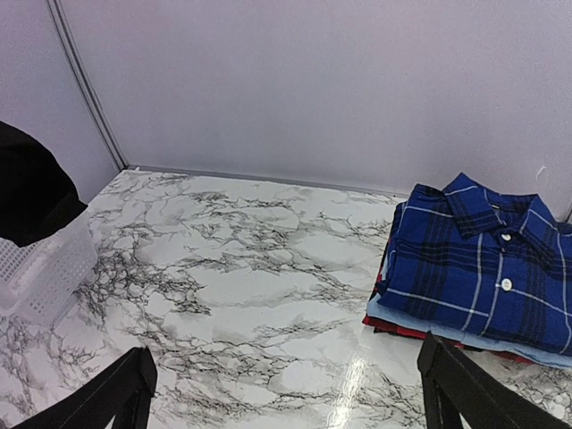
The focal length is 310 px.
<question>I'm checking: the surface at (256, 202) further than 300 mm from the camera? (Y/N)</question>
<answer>Y</answer>
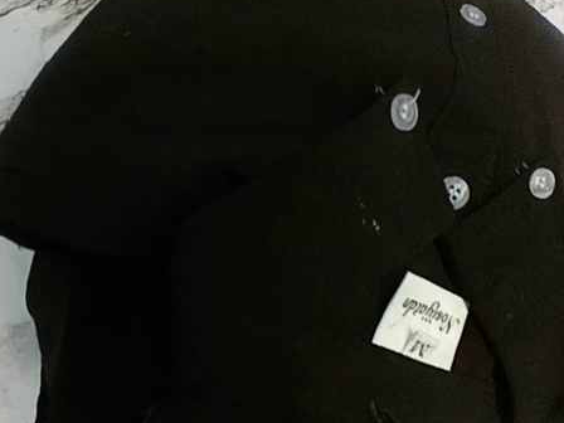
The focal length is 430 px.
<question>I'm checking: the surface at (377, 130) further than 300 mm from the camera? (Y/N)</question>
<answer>N</answer>
